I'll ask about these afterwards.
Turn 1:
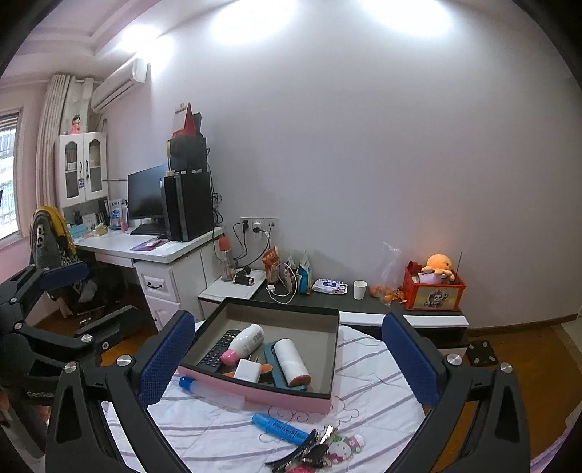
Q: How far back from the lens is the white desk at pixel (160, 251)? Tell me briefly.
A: Estimated at 100.4 cm.
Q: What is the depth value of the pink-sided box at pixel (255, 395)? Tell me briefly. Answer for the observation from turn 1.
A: 30.3 cm or so.
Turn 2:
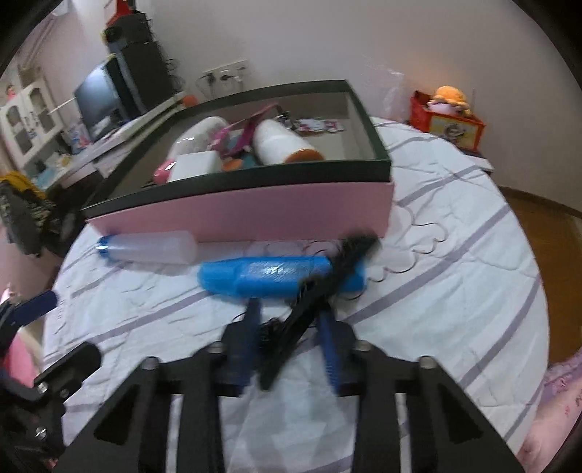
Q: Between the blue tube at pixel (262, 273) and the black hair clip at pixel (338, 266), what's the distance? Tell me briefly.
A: Roughly 4.8 cm in a straight line.
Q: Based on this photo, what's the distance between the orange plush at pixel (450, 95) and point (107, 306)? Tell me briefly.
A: 118.5 cm or so.
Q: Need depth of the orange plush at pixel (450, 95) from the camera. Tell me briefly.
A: Depth: 58.2 cm.
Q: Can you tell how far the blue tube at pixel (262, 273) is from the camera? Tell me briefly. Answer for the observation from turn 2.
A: Roughly 12.9 cm.
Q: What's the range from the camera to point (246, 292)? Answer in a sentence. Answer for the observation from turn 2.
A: The camera is 12.9 cm from point (246, 292).
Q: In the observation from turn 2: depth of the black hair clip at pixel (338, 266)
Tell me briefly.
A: Close to 10.1 cm.
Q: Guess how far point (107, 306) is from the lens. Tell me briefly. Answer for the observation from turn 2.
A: Looks like 14.9 cm.
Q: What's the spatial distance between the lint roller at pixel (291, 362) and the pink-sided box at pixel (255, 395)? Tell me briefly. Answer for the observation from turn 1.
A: Somewhere around 8.7 cm.
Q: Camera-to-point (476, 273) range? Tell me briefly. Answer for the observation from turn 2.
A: About 10.9 cm.
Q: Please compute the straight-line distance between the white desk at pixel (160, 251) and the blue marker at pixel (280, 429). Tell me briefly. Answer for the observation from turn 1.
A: Best guess: 101.1 cm.
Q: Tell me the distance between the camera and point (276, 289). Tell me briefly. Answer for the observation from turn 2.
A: About 12.5 cm.
